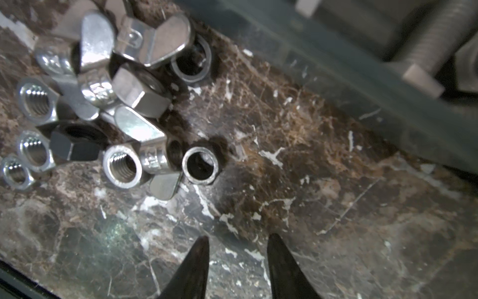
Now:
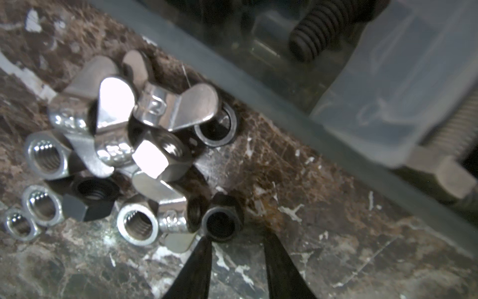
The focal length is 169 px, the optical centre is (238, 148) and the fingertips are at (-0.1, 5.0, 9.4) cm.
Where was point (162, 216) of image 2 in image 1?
[144, 155]
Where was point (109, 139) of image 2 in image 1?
[91, 75]
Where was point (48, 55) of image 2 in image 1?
[38, 6]
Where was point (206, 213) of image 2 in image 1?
[186, 154]
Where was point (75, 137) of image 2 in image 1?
[62, 80]
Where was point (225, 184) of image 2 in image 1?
[206, 129]
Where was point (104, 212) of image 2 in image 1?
[91, 154]
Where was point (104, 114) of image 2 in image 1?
[86, 50]
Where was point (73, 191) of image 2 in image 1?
[60, 130]
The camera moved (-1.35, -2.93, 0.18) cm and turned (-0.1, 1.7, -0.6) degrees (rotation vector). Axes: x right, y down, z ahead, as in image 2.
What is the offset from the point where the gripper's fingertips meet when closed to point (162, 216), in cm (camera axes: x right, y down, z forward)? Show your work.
Same point in image 1: (144, 155)
Lens distortion: small
With the camera's turn undone = (144, 155) rotated by (0.1, -1.7, 0.6) degrees = (137, 154)
Parallax in y = 154 - 216 = -62 px
Pixels from centre = 154 - 148 = 6 px
Depth = (focal length · move down - pixels from centre · move ahead) / parallax = (169 · (-2.93) - 6 · 0.18) / (-62) = (-495.17 - 1.08) / (-62) = -496.25 / (-62) = 8.0 cm
Right of the camera ≈ -3.6 cm
Down from the camera ≈ 3.0 cm
Offset = (right, down, depth) - fingertips = (-3.6, 3.0, 8.0) - (-0.1, 5.0, 9.4) = (-3.5, -2.0, -1.4) cm
Would closing now pinch that exact spot? no
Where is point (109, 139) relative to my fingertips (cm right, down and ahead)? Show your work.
Same point in image 1: (91, 75)
Lens distortion: small
With the camera's turn undone = (91, 75) rotated by (0.1, -1.7, 0.6) degrees = (83, 71)
Parallax in y = 71 - 139 = -68 px
Pixels from centre = 71 - 148 = -77 px
Depth = (focal length · move down - pixels from centre · move ahead) / parallax = (169 · (-2.93) - (-77) · 0.18) / (-68) = (-495.17 - (-13.86)) / (-68) = -481.31 / (-68) = 7.1 cm
Right of the camera = (x - centre x) · depth / focal length = (109 - 238) · 7.1 / 169 = -5.4 cm
Down from the camera = (y - centre y) · depth / focal length = (139 - 148) · 7.1 / 169 = -0.4 cm
Offset = (right, down, depth) - fingertips = (-5.4, -0.4, 7.1) - (-0.1, 5.0, 9.4) = (-5.3, -5.4, -2.3) cm
Would closing now pinch that exact spot? no
